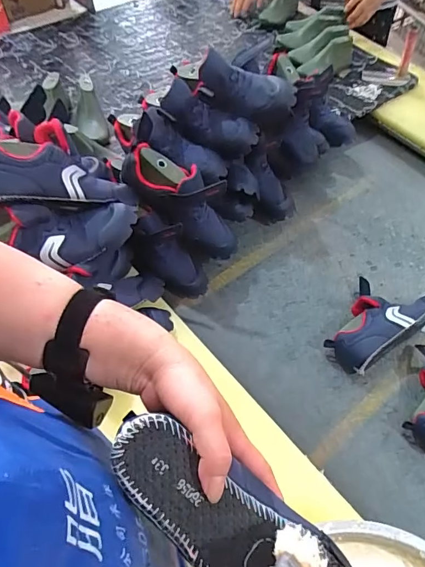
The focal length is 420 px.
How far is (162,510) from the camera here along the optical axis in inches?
11.05

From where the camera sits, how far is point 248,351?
28.60 inches

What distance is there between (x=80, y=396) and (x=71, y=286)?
0.320ft

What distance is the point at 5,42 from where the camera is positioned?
121.0 cm

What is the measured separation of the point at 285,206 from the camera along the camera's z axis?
0.866 metres

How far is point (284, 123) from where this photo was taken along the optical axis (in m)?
0.829

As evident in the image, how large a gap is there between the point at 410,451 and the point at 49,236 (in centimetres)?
62.9

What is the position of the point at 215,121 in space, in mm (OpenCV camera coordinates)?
(8, -282, 775)

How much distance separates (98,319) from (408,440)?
21.60 inches

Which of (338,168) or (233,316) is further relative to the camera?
(338,168)

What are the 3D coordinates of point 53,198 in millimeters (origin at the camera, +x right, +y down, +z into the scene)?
(-215, -112, 599)

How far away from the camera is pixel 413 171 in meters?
1.034

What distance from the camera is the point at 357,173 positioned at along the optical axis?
1018 mm

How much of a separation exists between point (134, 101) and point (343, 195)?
54.5cm

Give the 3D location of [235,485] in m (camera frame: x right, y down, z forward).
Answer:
(0.017, 0.149, 0.292)

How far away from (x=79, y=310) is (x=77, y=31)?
3.841 feet

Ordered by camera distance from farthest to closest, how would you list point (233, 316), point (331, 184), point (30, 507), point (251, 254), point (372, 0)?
point (372, 0)
point (331, 184)
point (251, 254)
point (233, 316)
point (30, 507)

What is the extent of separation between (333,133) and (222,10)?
0.632 m

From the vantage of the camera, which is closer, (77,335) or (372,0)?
(77,335)

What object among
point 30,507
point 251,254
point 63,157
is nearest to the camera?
point 30,507

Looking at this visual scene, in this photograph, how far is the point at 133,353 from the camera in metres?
0.332

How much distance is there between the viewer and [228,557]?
0.274 m

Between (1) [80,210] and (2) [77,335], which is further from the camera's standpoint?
(1) [80,210]
